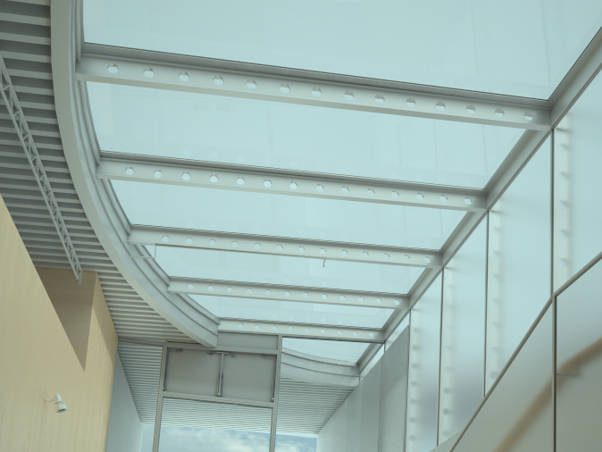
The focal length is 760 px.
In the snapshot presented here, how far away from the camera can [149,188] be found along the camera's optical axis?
9.77 meters

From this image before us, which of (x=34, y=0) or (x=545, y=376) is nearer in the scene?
(x=545, y=376)

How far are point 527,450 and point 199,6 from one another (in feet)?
16.1

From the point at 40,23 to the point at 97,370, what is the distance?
19.4 feet

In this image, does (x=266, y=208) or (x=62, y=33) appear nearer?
(x=62, y=33)

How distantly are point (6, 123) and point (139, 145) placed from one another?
150 centimetres

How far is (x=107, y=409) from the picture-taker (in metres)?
12.4

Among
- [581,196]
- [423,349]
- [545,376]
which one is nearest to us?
[545,376]

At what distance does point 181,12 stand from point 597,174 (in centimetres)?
370

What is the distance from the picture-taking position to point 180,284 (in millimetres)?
12241

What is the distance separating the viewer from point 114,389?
1303cm

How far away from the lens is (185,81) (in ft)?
25.1

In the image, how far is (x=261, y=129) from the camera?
28.3 ft

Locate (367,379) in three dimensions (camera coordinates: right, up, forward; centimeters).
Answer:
(119, -267, 1375)

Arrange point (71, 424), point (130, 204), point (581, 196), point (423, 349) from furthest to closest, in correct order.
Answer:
point (423, 349) > point (130, 204) > point (71, 424) > point (581, 196)

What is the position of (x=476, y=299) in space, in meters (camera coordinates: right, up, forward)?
(2.13, -0.85, 9.40)

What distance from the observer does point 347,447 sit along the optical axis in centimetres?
1311

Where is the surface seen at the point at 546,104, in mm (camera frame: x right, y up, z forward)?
(2414, 1138, 8111)

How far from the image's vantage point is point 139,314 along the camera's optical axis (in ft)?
40.5

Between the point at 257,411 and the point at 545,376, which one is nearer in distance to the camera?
the point at 545,376

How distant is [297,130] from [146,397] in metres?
6.38

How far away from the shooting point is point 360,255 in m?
11.0

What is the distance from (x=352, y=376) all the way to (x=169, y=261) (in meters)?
4.09
